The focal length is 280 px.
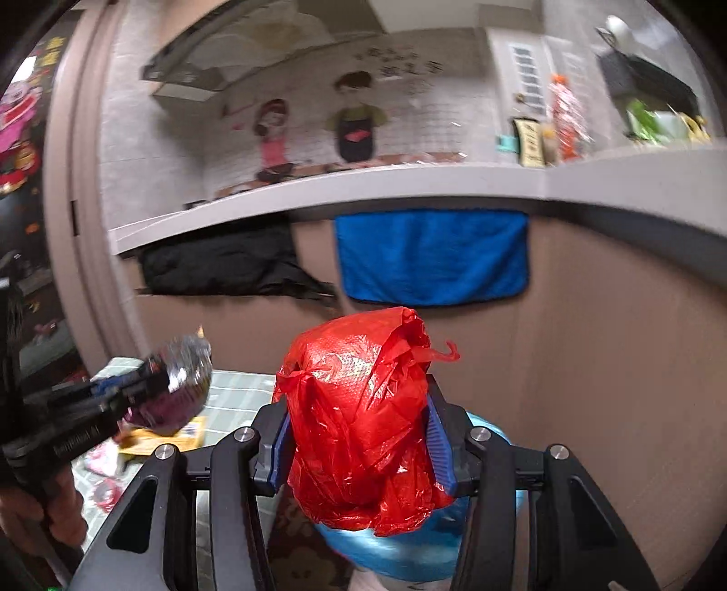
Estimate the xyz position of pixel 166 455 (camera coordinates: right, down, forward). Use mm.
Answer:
(-59, 45, 61)

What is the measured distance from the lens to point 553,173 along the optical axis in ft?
0.981

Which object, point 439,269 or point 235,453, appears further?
point 439,269

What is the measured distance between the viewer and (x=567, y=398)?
0.972ft

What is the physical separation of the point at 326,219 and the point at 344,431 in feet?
1.541

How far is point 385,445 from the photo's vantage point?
0.286ft

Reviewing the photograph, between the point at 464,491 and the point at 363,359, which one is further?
the point at 363,359

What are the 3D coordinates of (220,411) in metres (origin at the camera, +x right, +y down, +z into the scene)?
(-0.222, 0.162, 0.379)

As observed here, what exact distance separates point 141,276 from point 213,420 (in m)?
0.746

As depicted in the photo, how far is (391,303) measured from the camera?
51.8 cm

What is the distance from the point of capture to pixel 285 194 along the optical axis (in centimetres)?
48.4

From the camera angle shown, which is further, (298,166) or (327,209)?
(298,166)

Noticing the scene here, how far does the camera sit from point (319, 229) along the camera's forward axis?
51.7 cm

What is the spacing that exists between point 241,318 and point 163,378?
0.537 meters

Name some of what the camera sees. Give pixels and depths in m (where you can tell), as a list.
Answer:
- crumpled red plastic bag (359, 418): 0.090 m
- blue-lined bin (400, 555)

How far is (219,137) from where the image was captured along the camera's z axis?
42.07 inches

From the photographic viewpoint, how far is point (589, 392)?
0.770 ft

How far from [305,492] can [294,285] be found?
1.653ft
